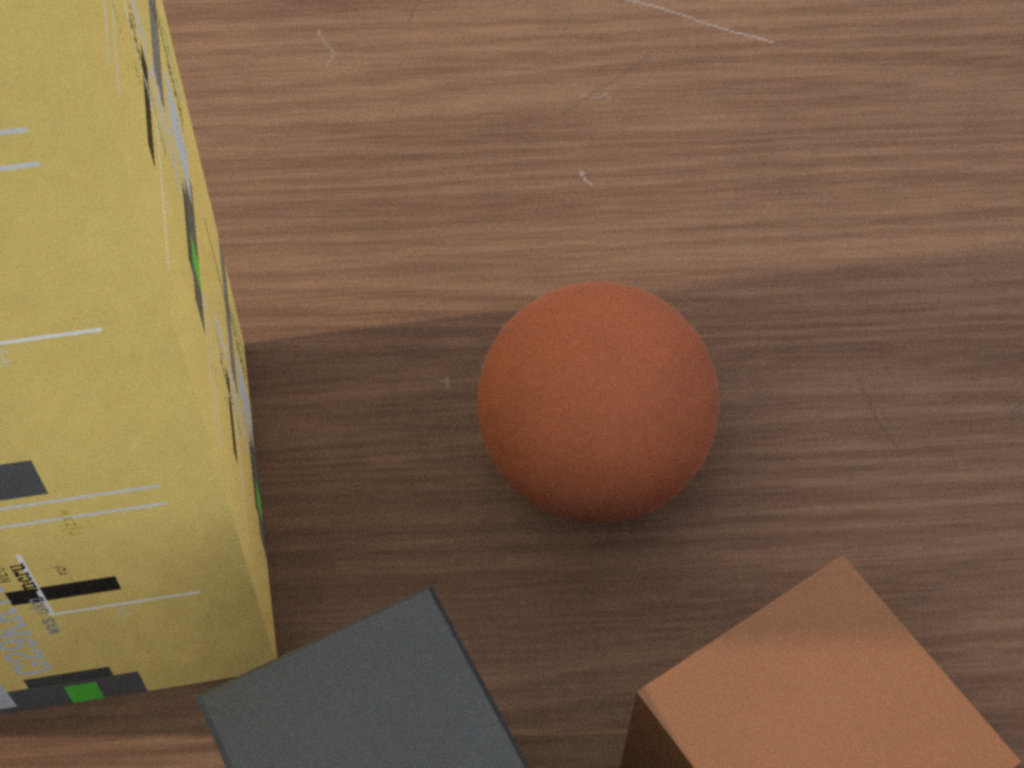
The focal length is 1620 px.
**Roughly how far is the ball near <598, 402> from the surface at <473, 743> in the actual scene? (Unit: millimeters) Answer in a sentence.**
They're about 72 mm apart.

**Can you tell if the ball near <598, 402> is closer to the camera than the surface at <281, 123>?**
Yes.

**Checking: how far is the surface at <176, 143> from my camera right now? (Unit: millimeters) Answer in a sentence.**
Its depth is about 227 mm.

